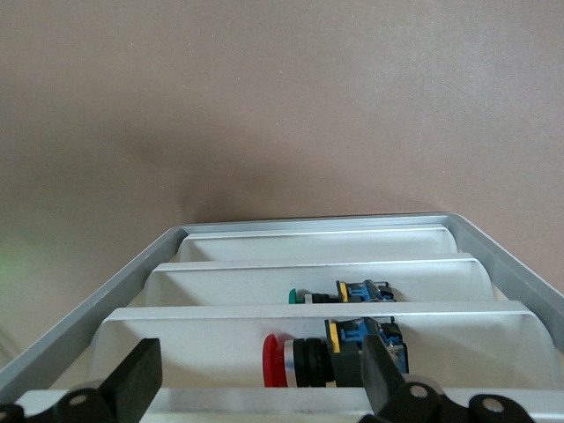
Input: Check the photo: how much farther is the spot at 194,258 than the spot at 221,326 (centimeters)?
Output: 13.4
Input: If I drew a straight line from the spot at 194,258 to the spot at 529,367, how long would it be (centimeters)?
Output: 26.9
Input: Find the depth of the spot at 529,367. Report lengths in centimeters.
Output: 17.0
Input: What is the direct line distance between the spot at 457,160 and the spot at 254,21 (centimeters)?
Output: 21.8
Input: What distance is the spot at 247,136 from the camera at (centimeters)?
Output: 32.5
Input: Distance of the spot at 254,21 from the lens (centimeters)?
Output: 29.2
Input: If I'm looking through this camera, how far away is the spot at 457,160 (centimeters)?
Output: 30.8
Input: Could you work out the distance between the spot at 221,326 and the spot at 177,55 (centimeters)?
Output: 24.5
